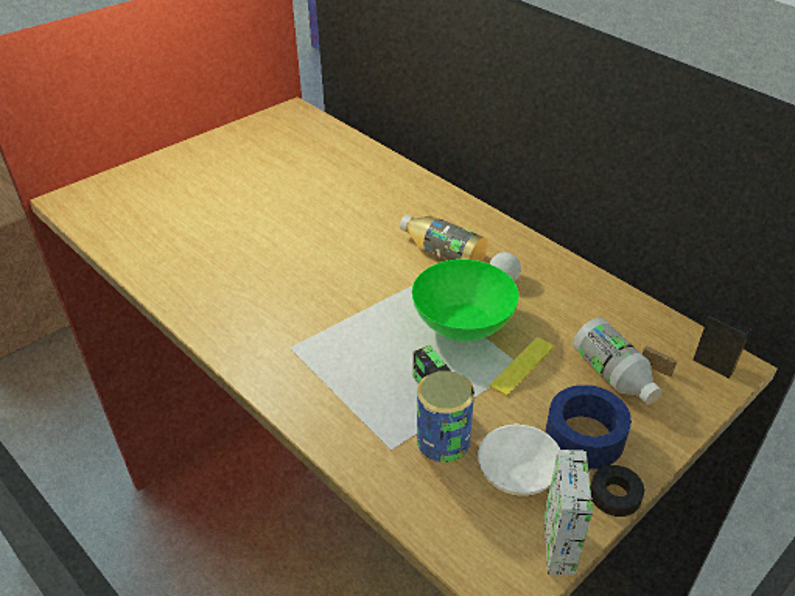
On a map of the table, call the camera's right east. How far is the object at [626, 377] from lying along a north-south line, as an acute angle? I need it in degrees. 27
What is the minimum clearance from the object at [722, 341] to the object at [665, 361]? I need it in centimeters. 4.9
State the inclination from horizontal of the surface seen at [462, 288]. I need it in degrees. 50
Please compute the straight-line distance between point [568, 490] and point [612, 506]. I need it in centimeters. 15.6
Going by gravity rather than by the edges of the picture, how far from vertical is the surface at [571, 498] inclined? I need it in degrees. 90
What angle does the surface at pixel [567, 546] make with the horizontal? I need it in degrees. 90
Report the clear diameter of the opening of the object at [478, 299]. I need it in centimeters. 16.5
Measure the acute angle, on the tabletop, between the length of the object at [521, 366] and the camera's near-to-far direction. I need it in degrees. 40
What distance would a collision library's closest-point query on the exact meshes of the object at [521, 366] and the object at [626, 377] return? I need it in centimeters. 3.4
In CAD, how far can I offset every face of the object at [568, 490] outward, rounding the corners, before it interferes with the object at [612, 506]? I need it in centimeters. 4.0
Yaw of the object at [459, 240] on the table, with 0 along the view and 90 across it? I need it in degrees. 53
